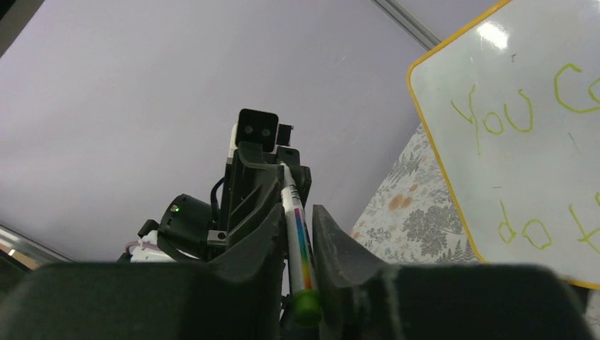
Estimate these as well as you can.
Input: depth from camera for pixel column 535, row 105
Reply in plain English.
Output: Approximately 10.6 inches.
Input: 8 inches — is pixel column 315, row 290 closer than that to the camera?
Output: yes
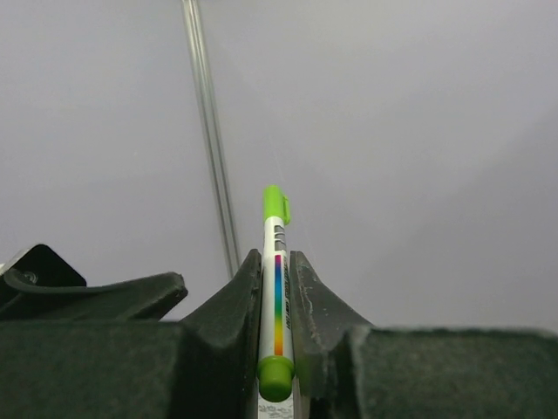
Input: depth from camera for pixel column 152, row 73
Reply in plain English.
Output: Approximately 31.8 inches.
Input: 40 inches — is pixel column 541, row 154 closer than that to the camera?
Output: yes
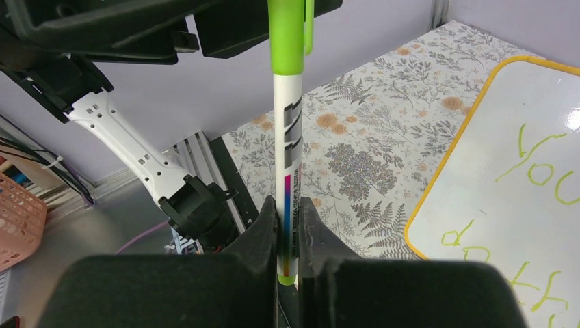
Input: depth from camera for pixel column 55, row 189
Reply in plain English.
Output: Approximately 28.2 inches.
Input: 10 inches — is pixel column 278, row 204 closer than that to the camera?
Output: yes
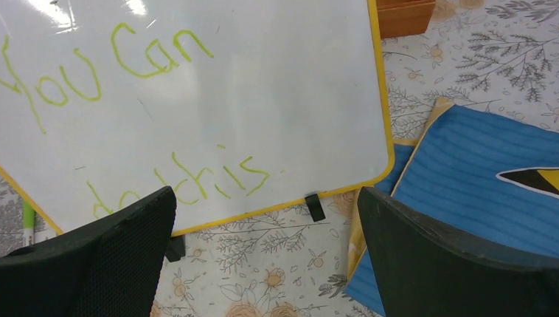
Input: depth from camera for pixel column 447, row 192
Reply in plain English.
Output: Approximately 12.1 inches.
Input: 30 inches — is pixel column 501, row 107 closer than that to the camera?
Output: yes
